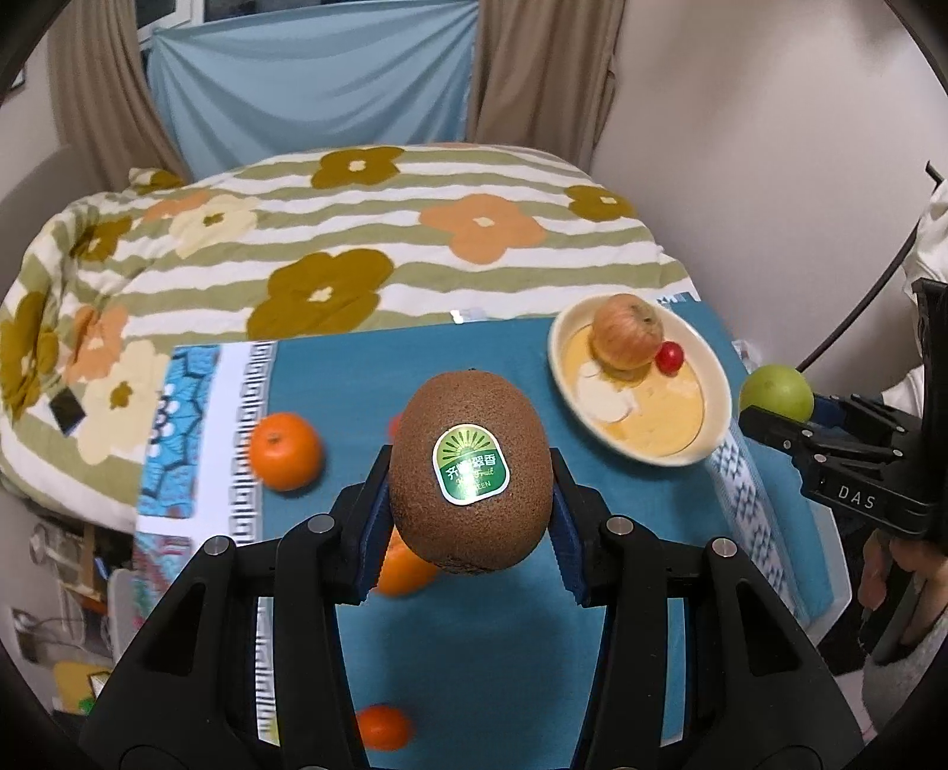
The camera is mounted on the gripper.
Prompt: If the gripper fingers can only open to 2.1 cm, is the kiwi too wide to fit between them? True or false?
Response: True.

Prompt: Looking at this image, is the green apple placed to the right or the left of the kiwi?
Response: right

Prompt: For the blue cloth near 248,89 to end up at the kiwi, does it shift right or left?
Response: right

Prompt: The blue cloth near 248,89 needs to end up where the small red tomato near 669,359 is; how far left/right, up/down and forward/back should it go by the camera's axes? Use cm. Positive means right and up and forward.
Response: (+104.8, -103.2, -55.3)

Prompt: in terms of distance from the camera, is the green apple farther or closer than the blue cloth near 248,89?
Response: closer

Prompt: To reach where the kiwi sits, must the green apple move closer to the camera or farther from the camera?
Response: closer

